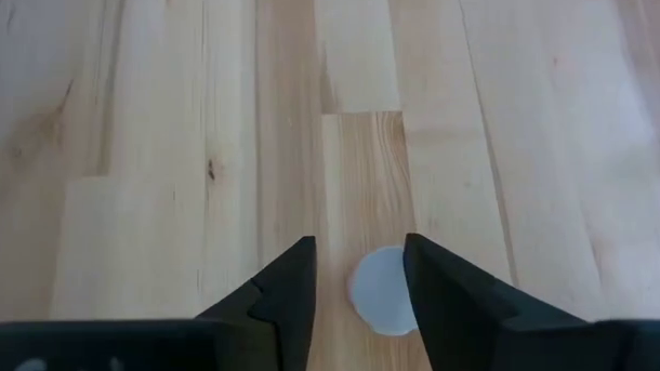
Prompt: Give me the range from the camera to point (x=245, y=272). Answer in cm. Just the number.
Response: 17

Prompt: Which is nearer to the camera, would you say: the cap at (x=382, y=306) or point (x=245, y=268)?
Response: cap at (x=382, y=306)

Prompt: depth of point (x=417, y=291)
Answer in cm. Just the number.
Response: 9

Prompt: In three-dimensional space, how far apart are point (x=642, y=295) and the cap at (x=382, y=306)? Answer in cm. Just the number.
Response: 15

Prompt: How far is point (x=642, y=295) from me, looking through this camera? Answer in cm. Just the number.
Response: 17

